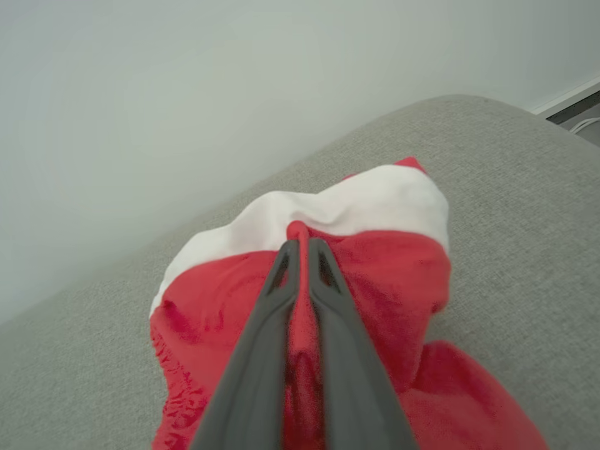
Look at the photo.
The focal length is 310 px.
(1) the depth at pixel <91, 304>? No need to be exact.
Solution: 22cm
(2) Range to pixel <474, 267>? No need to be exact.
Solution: 17cm
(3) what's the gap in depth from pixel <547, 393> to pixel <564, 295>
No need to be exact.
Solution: 2cm
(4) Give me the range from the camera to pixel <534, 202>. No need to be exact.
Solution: 18cm
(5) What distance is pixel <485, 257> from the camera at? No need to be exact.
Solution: 17cm
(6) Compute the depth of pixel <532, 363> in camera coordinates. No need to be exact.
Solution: 14cm
